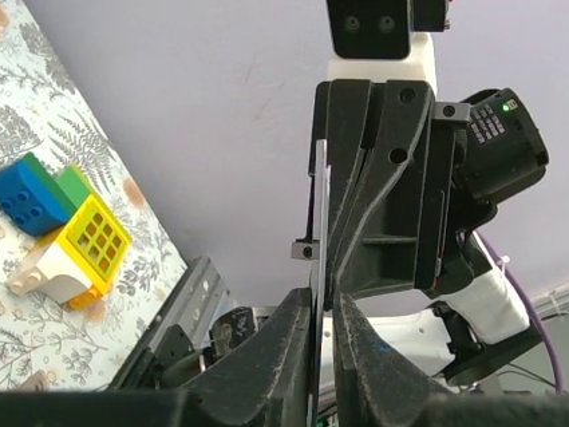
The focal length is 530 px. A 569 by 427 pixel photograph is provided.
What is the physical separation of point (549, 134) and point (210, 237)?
0.50 metres

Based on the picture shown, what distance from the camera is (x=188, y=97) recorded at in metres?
0.71

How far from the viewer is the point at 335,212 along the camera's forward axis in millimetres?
219

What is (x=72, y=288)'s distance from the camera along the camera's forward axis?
0.45 metres

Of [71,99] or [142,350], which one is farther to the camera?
[71,99]

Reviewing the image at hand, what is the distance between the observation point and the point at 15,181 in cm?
44.5

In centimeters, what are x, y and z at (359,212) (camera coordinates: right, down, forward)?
(3.1, 0.0, 21.7)

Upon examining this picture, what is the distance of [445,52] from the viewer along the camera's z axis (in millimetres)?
663

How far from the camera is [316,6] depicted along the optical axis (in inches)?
26.02

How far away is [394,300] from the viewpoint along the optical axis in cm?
82.7

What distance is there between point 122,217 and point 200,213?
159mm

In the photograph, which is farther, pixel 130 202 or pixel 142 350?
pixel 130 202

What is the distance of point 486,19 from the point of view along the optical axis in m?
0.64

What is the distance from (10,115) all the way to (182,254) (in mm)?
340

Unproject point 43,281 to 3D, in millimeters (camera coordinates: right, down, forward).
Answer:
(-186, 53, 418)

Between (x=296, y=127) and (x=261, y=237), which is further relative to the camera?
(x=261, y=237)

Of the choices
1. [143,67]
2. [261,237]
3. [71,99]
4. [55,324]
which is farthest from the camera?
[261,237]

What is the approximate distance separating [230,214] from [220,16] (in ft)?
0.88

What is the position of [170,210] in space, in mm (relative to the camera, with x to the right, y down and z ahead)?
(-164, -3, 779)

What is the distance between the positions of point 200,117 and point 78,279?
0.34m

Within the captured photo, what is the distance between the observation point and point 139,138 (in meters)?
0.74

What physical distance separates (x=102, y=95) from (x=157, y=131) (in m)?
0.08

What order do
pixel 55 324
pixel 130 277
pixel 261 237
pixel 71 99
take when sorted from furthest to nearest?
1. pixel 261 237
2. pixel 71 99
3. pixel 130 277
4. pixel 55 324
